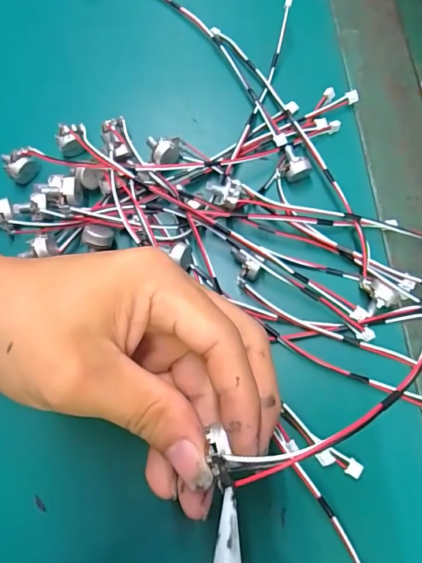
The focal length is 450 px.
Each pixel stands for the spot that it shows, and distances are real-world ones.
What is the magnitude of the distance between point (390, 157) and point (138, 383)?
21.7 centimetres

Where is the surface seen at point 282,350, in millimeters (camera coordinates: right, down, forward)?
(40, 37, 254)

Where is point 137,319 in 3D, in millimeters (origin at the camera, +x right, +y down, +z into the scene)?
(-26, 13, 166)

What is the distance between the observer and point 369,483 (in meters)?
0.234

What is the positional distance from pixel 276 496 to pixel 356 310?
4.02 inches

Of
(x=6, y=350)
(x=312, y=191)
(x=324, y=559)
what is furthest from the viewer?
(x=312, y=191)

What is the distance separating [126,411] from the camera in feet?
0.526

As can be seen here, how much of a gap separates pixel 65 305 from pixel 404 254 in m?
0.202

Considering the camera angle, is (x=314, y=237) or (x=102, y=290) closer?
(x=102, y=290)

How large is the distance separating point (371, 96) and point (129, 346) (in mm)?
234

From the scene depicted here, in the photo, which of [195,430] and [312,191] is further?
[312,191]

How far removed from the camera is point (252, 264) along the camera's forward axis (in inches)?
9.76

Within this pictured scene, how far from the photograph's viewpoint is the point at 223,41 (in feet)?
0.970

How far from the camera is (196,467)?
159 mm

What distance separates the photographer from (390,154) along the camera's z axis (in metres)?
0.282

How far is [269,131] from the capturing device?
28.0cm

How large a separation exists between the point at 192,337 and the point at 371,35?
0.264 metres

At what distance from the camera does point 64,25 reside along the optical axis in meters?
0.362

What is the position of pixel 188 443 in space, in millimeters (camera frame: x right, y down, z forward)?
(-7, 54, 161)

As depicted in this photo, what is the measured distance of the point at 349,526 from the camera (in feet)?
0.756

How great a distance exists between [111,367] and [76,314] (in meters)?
0.022

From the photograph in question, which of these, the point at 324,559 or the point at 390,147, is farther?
the point at 390,147

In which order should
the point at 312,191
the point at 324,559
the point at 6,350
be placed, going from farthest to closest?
the point at 312,191, the point at 324,559, the point at 6,350
